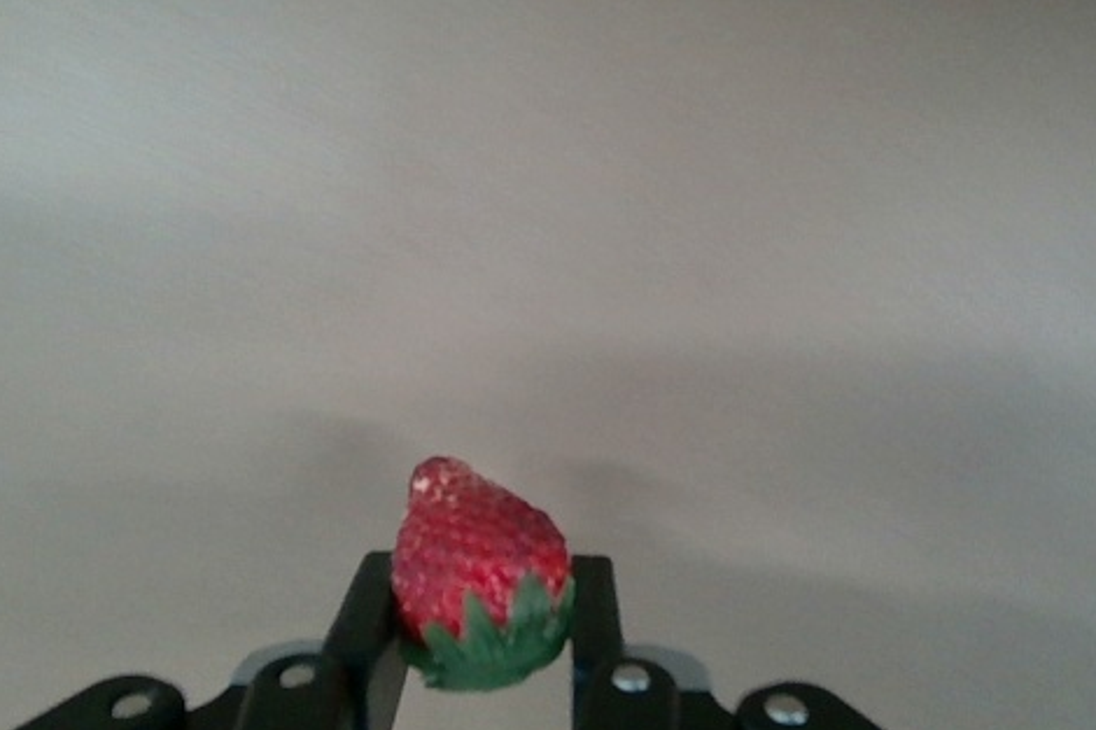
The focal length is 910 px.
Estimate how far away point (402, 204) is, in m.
0.194
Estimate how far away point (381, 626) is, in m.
0.136
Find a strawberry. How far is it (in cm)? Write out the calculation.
Position in the image: (481, 563)
Edges: (482, 476), (482, 689)
Apparent size = 689 - 476 = 213 px
Actual size ≈ 3.4 cm
Distance from the camera = focal length · actual size / apparent size = 910 · 3.4 / 213 = 14.5 cm
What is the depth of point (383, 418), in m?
0.195
